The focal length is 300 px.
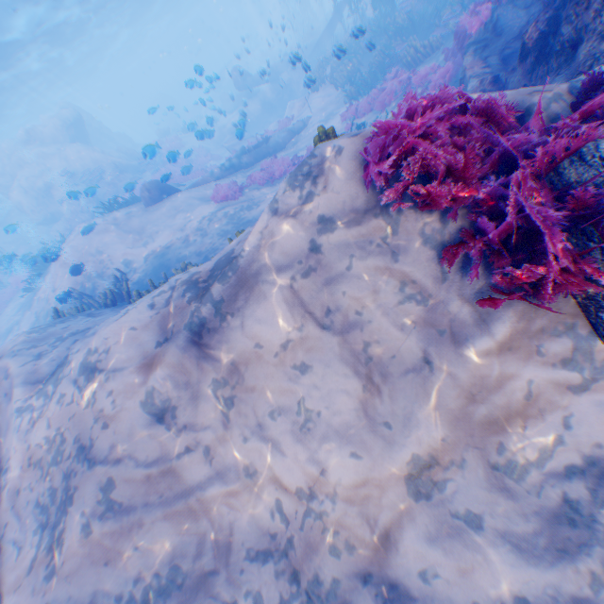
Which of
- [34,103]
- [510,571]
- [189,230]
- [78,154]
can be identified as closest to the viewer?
[510,571]

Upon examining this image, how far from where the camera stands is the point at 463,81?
7.82 metres

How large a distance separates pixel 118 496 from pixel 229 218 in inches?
401

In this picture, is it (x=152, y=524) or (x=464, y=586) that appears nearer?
(x=464, y=586)

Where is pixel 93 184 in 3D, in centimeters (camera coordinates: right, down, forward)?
(-1647, -930, 2391)

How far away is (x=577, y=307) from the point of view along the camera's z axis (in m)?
2.89

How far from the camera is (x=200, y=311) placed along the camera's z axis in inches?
157

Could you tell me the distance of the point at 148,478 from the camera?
3660mm

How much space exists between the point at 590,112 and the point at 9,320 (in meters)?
23.9

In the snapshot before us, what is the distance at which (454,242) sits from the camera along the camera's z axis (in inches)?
129

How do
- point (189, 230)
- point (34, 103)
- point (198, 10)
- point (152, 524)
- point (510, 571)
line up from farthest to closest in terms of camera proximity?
point (198, 10), point (34, 103), point (189, 230), point (152, 524), point (510, 571)

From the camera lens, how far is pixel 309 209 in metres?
3.77

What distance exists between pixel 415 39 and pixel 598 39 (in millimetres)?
14132

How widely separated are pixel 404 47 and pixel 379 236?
51.3 feet

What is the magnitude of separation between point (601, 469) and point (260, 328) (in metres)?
3.43

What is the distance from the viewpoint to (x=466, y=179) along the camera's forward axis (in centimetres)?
305

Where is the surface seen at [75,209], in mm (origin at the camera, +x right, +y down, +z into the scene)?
(-16419, -6684, 21938)

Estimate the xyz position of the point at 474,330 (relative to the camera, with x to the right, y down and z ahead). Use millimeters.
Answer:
(1790, 299, 3139)

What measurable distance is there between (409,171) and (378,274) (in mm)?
1100

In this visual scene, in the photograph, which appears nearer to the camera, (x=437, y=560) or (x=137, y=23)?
(x=437, y=560)

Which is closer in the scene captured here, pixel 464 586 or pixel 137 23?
pixel 464 586

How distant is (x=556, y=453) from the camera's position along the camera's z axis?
2.66 m

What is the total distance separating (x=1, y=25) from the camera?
62.6 feet
